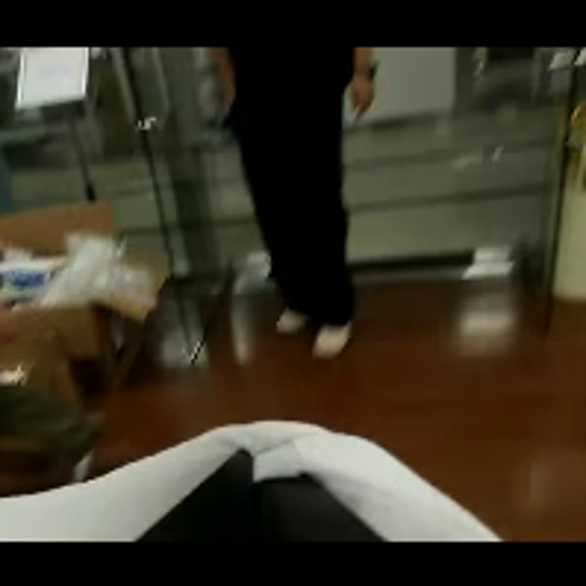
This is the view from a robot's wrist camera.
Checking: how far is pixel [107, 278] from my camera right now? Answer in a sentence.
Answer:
From the look of it, pixel [107, 278] is 5.6 feet from the camera.
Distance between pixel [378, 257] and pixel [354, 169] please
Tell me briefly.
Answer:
As the crow flies, pixel [378, 257] to pixel [354, 169] is 1.1 feet.
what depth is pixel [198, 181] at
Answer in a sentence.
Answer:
Relative to the camera, pixel [198, 181] sits at a depth of 8.1 feet.
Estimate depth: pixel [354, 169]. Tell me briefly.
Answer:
Pixel [354, 169] is at a depth of 8.0 feet.
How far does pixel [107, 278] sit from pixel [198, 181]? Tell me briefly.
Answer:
Straight-line distance, pixel [198, 181] to pixel [107, 278]: 2.8 feet.
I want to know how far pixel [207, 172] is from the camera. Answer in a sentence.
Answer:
From the look of it, pixel [207, 172] is 8.1 feet from the camera.
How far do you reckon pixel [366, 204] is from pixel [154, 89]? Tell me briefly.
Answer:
The distance from pixel [366, 204] to pixel [154, 89] is 2.8 feet.
